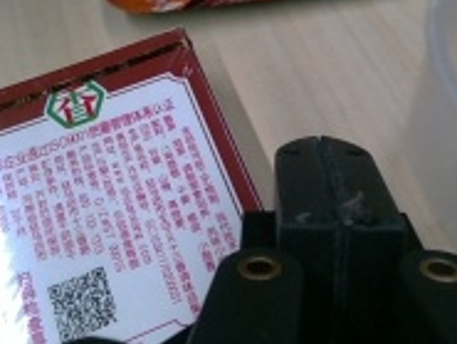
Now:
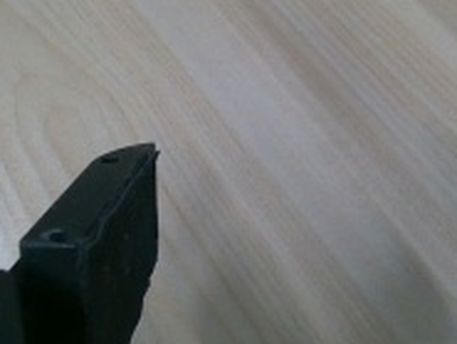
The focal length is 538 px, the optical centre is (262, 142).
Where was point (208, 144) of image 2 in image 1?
out of view
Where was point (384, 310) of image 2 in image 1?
out of view
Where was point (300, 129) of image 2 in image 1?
out of view
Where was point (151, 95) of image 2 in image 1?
out of view
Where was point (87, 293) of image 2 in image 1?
on the gripper
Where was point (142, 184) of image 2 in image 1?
on the gripper
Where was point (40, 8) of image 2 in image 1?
out of view
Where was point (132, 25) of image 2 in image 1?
out of view
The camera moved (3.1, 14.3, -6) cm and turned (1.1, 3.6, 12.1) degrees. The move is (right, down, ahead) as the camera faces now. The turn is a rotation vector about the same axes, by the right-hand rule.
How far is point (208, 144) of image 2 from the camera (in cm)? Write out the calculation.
In image 1: out of view, so can't triangulate
Estimated depth ≈ 13.9 cm
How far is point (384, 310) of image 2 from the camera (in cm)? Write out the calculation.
In image 1: out of view, so can't triangulate
Estimated depth ≈ 12.1 cm
